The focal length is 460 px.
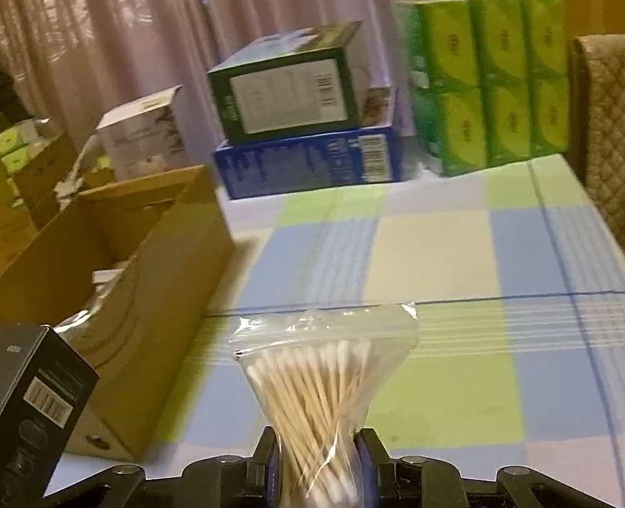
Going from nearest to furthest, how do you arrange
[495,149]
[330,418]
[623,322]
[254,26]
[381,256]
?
1. [330,418]
2. [623,322]
3. [381,256]
4. [495,149]
5. [254,26]

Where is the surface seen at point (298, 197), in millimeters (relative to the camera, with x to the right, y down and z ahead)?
(-21, -87, 717)

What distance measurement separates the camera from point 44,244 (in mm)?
542

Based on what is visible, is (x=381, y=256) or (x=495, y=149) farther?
(x=495, y=149)

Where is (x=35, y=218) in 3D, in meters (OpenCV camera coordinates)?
(-0.819, -0.135, 1.222)

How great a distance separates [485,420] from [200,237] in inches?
14.45

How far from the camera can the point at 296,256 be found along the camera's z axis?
59.0cm

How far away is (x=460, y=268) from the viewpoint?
1.657ft

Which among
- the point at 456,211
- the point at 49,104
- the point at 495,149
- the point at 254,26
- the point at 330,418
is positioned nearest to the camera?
the point at 330,418

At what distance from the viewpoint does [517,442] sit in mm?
315

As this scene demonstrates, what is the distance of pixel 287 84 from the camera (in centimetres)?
63.5

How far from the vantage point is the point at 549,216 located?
553 mm

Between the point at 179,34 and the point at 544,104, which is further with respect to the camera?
the point at 179,34

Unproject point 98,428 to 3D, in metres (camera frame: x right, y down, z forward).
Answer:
(-0.182, 0.141, 0.345)

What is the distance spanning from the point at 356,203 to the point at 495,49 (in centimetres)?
30.8

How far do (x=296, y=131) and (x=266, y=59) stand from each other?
117mm

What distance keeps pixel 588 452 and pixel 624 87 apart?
655 mm

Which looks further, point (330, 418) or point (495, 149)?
point (495, 149)

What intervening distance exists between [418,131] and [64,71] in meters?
1.69

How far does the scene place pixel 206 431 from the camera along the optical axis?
391 millimetres

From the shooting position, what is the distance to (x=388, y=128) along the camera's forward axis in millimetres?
649

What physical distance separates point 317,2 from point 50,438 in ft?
5.39

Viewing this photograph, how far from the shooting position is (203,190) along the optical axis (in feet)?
1.83
